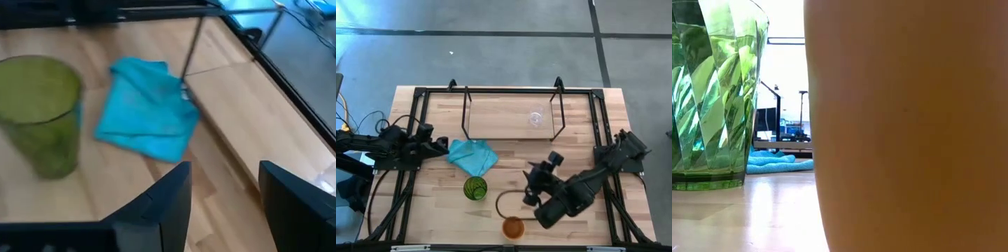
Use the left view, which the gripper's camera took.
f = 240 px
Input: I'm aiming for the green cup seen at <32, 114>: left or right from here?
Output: Left
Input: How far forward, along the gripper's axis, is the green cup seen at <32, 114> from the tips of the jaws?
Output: About 18 cm
